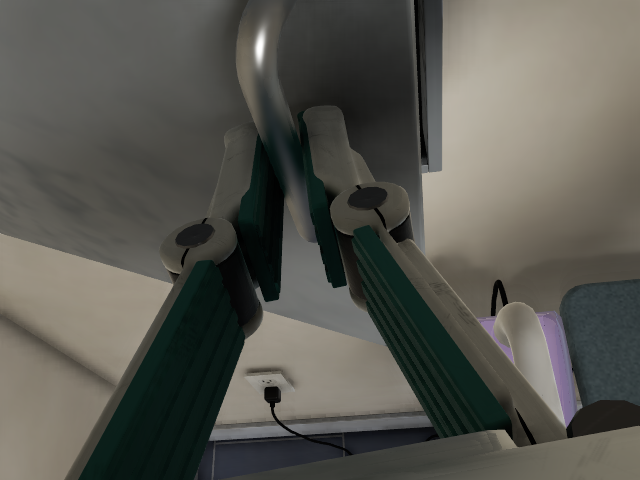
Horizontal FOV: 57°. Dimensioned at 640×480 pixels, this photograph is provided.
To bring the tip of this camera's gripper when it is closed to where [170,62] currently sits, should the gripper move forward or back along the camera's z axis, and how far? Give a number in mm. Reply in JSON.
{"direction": "forward", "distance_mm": 29}

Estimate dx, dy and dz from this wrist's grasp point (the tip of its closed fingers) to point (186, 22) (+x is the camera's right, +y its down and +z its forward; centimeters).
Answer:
(-3.2, -4.7, 0.9)

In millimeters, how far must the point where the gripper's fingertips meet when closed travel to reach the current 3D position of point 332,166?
31

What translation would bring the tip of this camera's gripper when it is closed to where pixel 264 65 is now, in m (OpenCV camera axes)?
(-0.005, -0.022, -0.033)

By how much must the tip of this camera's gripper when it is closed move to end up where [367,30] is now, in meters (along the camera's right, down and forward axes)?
(0.021, -0.037, -0.014)

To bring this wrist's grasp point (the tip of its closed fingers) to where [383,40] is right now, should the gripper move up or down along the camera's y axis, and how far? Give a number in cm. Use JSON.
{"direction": "up", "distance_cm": 3.4}

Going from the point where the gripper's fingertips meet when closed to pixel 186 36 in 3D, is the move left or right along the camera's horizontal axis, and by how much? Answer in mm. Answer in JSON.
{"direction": "left", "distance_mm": 34}

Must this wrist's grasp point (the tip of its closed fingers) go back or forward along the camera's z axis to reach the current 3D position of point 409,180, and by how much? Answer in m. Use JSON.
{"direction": "forward", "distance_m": 0.038}

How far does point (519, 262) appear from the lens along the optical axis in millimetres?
748

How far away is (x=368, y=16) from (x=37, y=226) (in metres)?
0.350

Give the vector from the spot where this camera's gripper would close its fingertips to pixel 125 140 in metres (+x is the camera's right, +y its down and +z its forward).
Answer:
(-0.078, -0.025, 0.090)

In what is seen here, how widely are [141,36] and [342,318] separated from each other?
0.214 m

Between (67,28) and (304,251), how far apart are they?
5.65 inches

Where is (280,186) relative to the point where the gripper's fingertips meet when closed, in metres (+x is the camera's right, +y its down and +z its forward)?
(-0.004, 0.003, 0.008)

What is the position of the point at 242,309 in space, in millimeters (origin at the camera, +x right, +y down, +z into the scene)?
(-17, 15, 132)

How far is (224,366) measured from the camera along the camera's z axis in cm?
12.2

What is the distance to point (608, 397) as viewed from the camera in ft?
1.882

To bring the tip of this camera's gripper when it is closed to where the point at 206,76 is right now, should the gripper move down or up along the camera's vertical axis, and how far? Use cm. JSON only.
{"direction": "up", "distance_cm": 3.6}

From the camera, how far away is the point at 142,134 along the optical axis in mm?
251

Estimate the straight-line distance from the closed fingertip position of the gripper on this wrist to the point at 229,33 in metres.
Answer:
0.047
